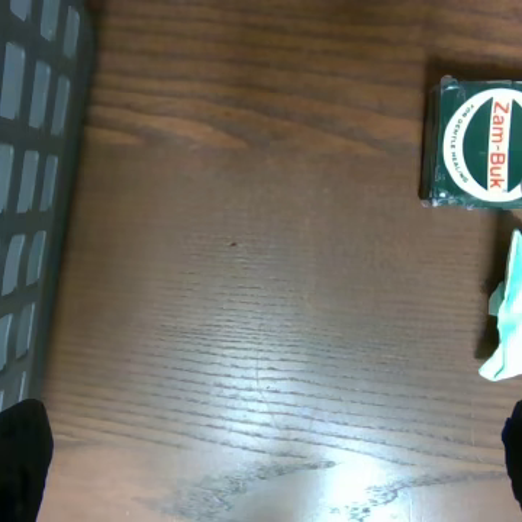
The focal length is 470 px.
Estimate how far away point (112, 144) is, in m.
0.269
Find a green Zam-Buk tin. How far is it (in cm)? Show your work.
Location: (493, 129)
Opposite edges: (490, 208), (496, 82)
Apparent span = sqrt((496 - 490)^2 + (208 - 82)^2) = 126 px
True span: about 6.2 cm
Depth = focal length * true span / apparent span = 470 * 6.2 / 126 = 23.1 cm
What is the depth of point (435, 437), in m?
0.276
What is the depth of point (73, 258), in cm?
27.8
